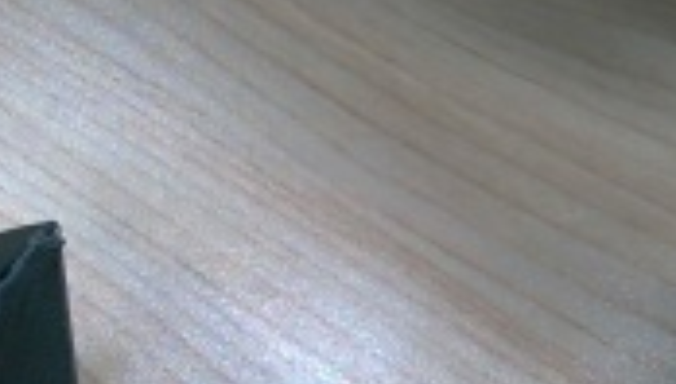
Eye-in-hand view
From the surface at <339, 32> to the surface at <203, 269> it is 4.2 cm.
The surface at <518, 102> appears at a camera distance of 11.8 cm.
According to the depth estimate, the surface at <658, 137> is 11.5 cm from the camera.
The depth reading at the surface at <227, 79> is 12.2 cm.
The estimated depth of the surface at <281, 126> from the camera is 11.8 cm.
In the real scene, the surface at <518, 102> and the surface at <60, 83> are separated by 6.6 cm, point to point.
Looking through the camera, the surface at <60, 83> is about 12.3 cm away.
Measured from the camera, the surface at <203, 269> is 10.8 cm away.
